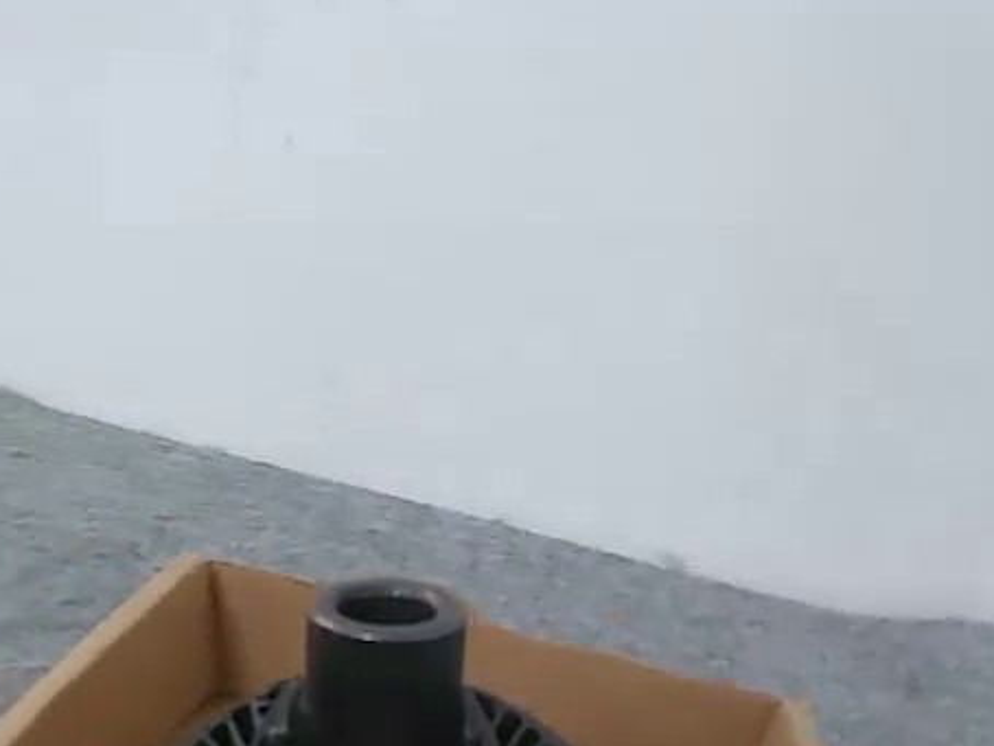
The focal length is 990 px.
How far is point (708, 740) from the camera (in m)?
0.27
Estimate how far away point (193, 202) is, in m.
0.40
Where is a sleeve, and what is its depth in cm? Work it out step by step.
Location: (382, 679)
Edge pixels: (310, 745), (465, 742)
Size in pixels = √((465 − 310)² + (745 − 742)²) = 155 px
Physical size ≈ 1.9 cm
Depth = focal length × physical size ÷ size in pixels = 990 × 1.9 ÷ 155 = 12.1 cm
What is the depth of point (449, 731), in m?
0.12
